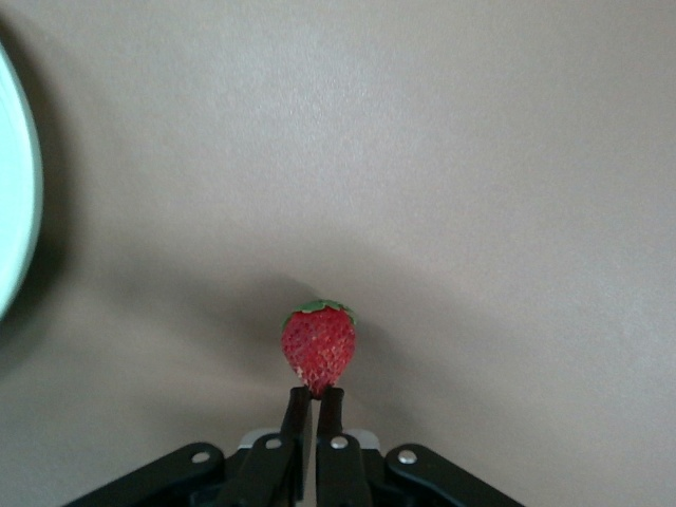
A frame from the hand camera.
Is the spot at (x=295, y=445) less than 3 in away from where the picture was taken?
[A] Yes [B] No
[B] No
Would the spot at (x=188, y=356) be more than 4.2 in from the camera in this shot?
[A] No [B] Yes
[B] Yes
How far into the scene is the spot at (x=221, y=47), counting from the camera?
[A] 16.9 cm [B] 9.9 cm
[A] 16.9 cm
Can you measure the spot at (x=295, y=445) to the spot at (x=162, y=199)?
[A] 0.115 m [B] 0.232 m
[A] 0.115 m
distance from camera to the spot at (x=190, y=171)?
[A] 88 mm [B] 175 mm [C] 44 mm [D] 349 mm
[B] 175 mm
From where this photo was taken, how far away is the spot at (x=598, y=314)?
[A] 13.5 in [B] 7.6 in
[B] 7.6 in
